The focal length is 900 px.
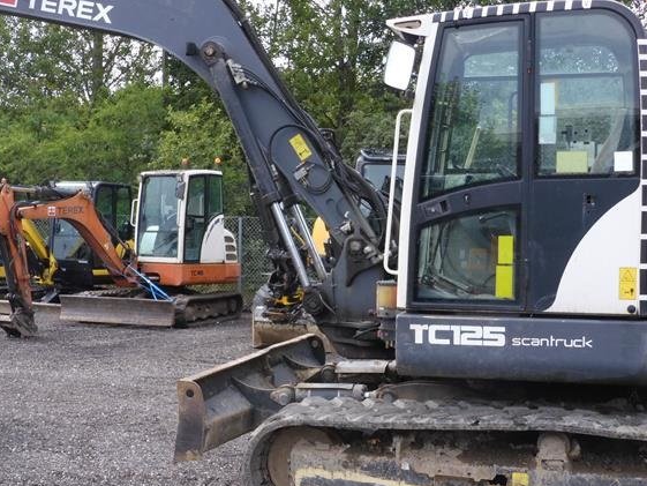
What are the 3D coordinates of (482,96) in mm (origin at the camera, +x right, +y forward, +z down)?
(789, 4510, -725)

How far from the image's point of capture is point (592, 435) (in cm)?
428

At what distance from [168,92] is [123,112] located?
4.48ft

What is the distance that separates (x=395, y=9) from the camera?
18576 mm

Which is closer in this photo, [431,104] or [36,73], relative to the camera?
[431,104]

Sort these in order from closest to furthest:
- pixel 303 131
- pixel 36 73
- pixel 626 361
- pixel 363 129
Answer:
pixel 626 361 → pixel 303 131 → pixel 363 129 → pixel 36 73

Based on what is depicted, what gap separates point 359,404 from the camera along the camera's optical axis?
4.76 m

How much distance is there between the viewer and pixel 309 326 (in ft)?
27.1

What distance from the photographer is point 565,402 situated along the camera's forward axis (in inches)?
188

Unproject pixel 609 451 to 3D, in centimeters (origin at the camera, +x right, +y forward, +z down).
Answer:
(139, 435, 101)

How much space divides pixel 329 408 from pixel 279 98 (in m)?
2.34

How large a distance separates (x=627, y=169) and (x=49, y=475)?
12.8 feet

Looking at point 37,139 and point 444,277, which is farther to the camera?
point 37,139

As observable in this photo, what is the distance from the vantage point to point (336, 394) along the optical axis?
520 cm

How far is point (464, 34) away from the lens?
4545 mm

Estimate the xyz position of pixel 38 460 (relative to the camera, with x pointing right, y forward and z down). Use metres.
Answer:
(-1.91, 5.99, 1.45)

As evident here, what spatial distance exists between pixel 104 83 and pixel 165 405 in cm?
1577

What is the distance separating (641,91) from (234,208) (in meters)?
14.9

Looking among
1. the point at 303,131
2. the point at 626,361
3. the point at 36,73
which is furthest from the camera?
the point at 36,73

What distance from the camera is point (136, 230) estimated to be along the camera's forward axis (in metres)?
15.6

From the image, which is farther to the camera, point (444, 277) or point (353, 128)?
point (353, 128)

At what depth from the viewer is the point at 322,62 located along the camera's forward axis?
792 inches

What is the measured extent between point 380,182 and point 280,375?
17.6 ft
